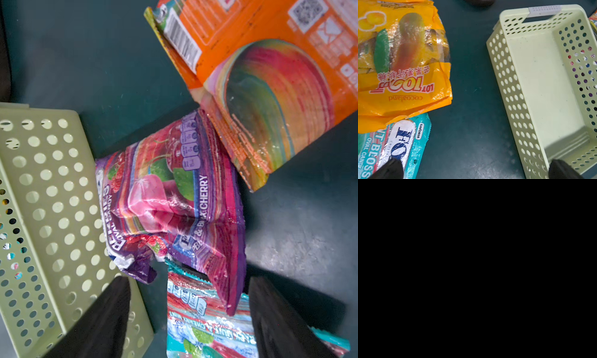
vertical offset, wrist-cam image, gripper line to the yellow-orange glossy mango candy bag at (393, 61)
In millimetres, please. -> Up: 13 millimeters
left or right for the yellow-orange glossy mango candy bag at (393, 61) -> Left
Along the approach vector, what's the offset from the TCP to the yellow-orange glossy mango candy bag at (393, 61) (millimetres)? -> ~140 millimeters
